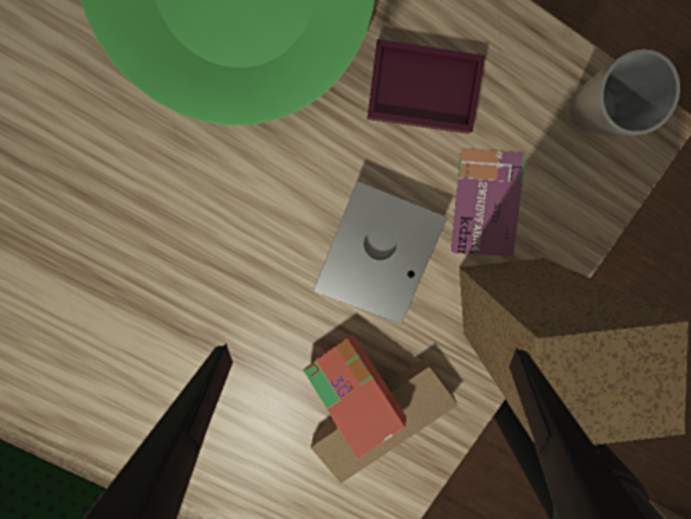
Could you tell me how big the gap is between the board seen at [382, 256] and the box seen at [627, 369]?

3.0 centimeters

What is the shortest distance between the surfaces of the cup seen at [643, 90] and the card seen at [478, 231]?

4.5 centimeters

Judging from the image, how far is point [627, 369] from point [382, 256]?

17.2 centimeters

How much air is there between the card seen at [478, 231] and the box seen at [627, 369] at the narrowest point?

0.5 centimeters

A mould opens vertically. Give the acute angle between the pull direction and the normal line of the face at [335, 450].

0 deg

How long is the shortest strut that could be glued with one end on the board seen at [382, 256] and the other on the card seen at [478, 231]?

0.9 centimeters

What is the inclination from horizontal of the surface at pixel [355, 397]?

17 deg

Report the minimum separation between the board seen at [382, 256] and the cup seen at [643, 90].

12.3 centimeters

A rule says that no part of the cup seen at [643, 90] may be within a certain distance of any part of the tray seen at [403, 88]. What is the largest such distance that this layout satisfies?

7.4 centimeters

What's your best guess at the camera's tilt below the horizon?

77 deg

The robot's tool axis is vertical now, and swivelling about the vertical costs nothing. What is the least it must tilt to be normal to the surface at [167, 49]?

21 deg

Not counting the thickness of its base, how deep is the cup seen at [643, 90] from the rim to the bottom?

4.8 centimeters

